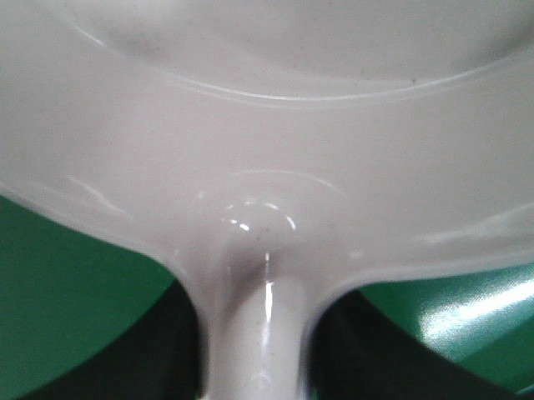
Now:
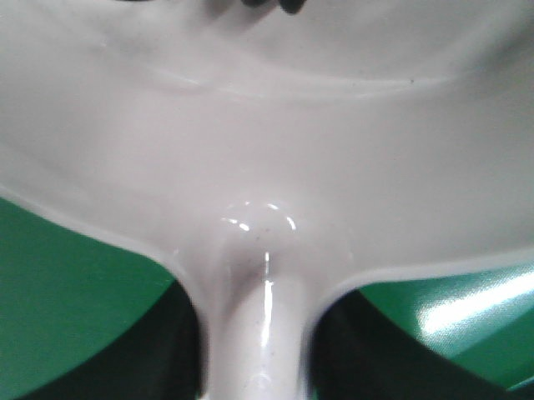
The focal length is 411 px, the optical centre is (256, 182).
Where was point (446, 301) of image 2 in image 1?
[449, 307]
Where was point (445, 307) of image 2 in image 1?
[448, 313]
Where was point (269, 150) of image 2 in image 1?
[271, 149]
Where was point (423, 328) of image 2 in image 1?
[426, 333]
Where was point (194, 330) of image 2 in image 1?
on the gripper
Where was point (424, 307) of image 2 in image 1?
[427, 313]
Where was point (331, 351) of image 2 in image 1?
on the gripper
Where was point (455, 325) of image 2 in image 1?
[459, 330]
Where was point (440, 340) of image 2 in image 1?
[444, 345]
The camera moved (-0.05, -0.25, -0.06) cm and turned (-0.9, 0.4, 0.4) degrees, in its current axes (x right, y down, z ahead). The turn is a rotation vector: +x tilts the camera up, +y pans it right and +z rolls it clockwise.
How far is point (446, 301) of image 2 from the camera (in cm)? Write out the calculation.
In image 1: (449, 307)
Lens distortion: small
Without the rotation = (449, 307) rotated by (0.9, -0.4, -0.4) degrees = (445, 298)
Parallax in y = 298 - 301 = -3 px, too small to triangulate
Depth by eye: about 20.2 cm
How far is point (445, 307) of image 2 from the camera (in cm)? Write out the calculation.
In image 1: (448, 313)
Lens distortion: small
Without the rotation = (448, 313) rotated by (0.9, -0.4, -0.4) degrees = (444, 304)
Parallax in y = 304 - 307 = -3 px, too small to triangulate
Depth by eye: about 20.4 cm
